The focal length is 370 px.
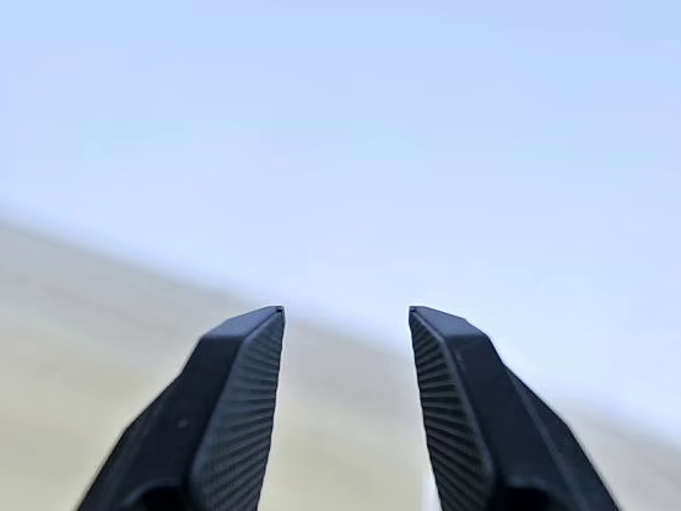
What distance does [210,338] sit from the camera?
0.07 meters

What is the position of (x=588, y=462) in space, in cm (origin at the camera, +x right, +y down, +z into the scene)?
(3.9, 3.2, 5.6)

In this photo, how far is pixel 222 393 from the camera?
2.40 inches

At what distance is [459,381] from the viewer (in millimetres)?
63

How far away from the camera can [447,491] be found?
2.55 inches

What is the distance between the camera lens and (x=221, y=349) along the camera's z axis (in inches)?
2.74

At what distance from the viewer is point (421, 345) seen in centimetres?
8.3

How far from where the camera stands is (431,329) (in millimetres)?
78

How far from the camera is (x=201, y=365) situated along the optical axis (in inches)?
2.60

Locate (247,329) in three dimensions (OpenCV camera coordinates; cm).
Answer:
(-1.9, 1.6, 7.7)

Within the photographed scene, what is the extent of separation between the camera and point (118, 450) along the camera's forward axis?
0.06m
